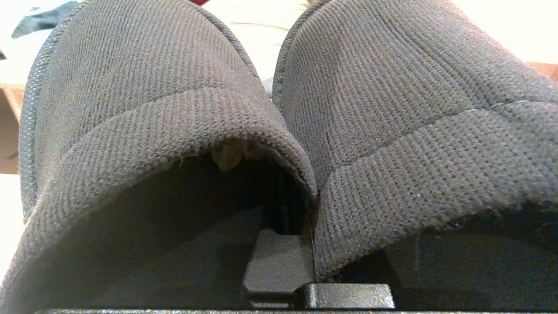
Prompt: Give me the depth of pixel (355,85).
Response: The depth is 0.095 meters.

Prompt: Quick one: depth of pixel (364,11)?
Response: Its depth is about 0.108 meters.

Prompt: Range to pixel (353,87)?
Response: The depth is 0.095 meters.

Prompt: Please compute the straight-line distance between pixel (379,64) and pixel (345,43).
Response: roughly 0.019 meters

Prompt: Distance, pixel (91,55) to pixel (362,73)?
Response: It's about 0.090 meters.

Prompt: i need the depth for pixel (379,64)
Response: Close to 0.093 meters.

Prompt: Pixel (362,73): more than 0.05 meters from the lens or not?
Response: yes

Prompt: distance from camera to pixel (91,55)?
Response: 0.092 meters from the camera.

